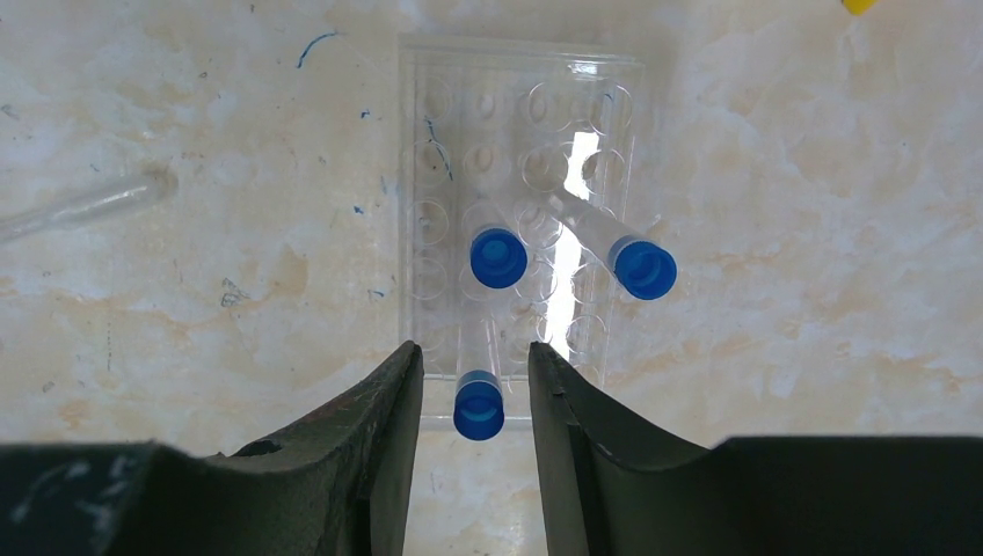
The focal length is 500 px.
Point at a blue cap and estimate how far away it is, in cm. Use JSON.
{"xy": [479, 410], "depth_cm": 12.4}
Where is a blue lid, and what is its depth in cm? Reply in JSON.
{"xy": [643, 263], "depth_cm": 11.8}
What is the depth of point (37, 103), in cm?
17.3
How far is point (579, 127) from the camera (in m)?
0.189
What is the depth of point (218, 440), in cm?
21.7
